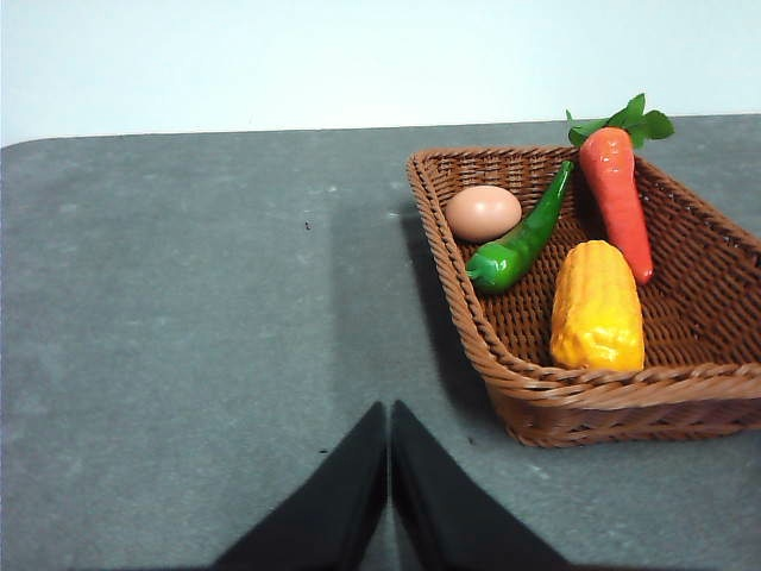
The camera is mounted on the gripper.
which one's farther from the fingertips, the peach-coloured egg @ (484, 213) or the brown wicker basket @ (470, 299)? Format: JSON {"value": "peach-coloured egg"}
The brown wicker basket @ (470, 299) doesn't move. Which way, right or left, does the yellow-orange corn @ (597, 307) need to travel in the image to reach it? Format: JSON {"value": "left"}
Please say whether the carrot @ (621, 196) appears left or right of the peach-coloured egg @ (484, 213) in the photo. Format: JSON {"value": "right"}
